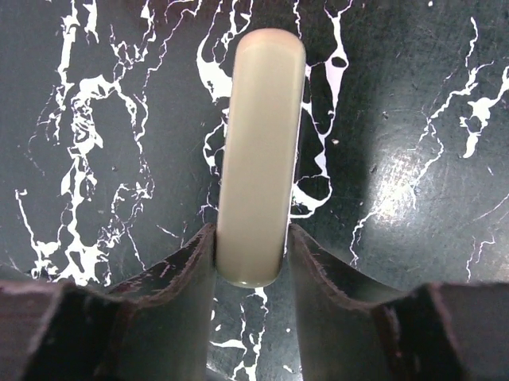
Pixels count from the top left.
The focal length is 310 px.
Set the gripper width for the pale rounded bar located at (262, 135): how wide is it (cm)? 3.0 centimeters
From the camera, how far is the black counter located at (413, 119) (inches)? 5.7 inches
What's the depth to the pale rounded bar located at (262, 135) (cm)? 12.9 centimeters
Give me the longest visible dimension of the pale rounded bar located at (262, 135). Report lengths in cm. 10.9 centimeters
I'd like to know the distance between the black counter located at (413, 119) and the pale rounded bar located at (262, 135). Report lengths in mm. 73 millimeters
